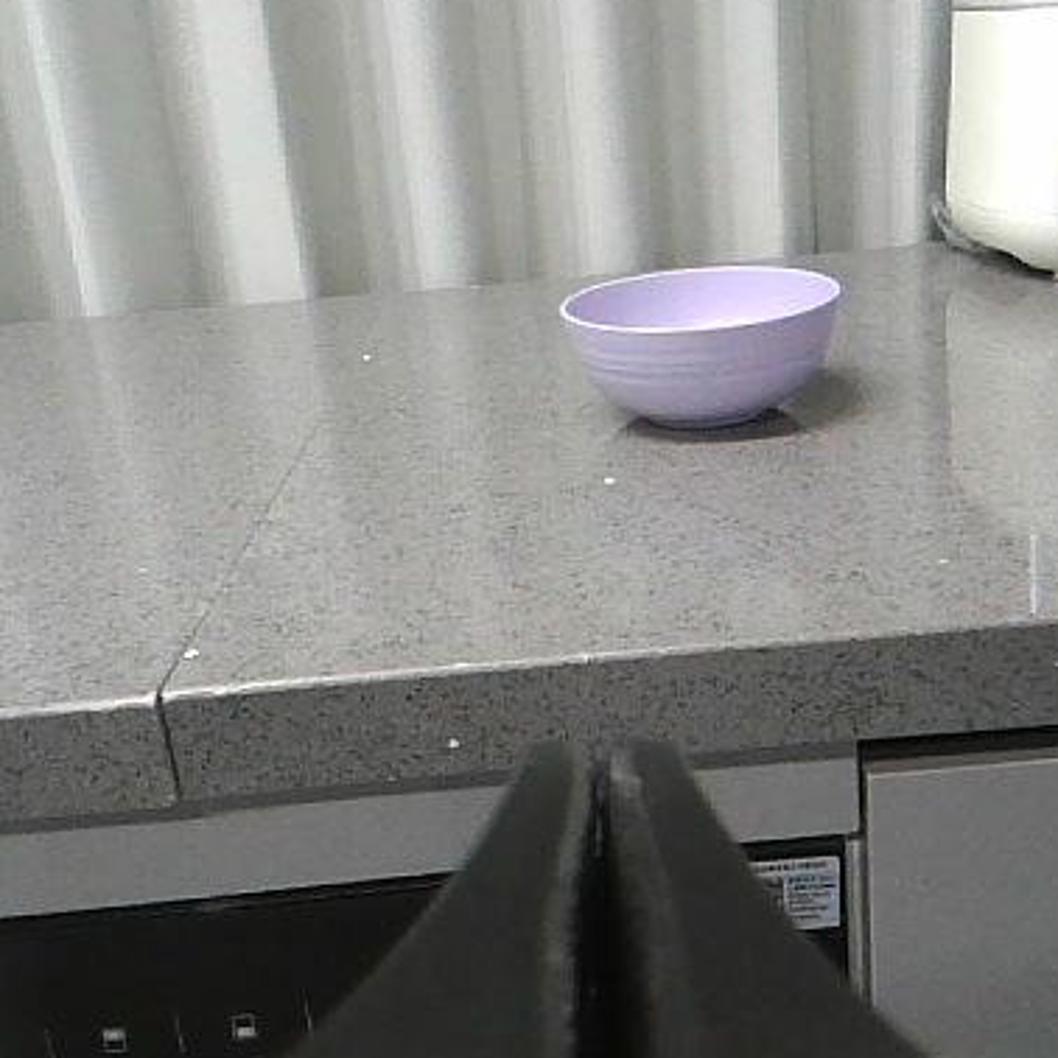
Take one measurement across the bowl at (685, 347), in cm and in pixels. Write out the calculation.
Real size: about 11.7 cm
Endpoints: (575, 347), (827, 347)
Size in pixels = 827 - 575 = 252 px
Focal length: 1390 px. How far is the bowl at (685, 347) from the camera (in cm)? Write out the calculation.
Depth = focal length * real size / size in pixels = 1390 * 11.7 / 252 = 64.5 cm
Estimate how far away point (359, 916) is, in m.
0.502
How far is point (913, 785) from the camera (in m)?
0.486
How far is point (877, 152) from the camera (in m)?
1.072
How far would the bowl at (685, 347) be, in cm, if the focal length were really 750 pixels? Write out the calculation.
Depth = focal length * real size / size in pixels = 750 * 11.7 / 252 = 34.8 cm
